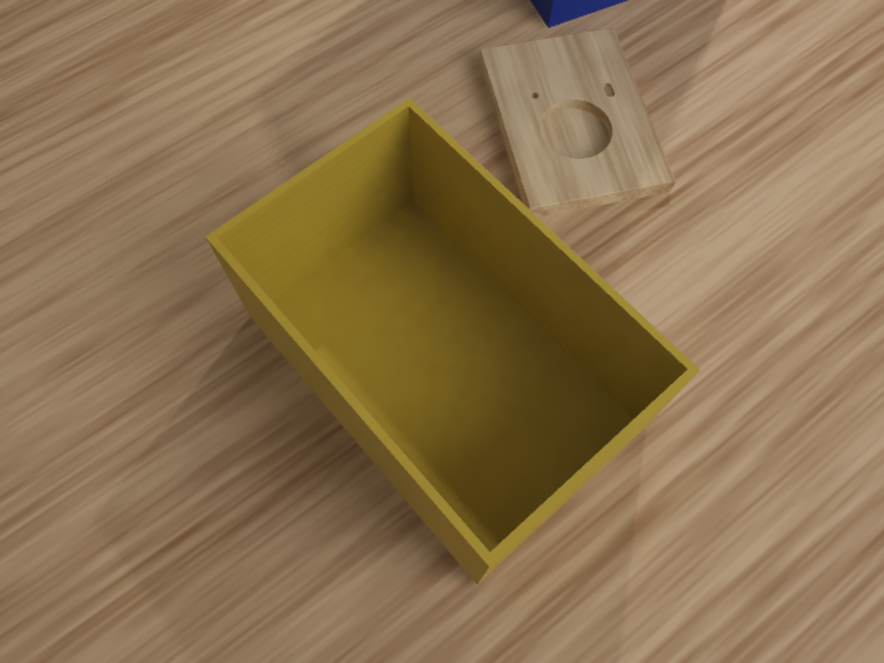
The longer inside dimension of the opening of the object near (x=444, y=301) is 16.2 centimetres.
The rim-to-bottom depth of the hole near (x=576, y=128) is 0.7 centimetres.
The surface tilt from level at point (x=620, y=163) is 0 degrees.
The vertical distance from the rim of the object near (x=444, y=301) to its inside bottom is 7.5 centimetres.
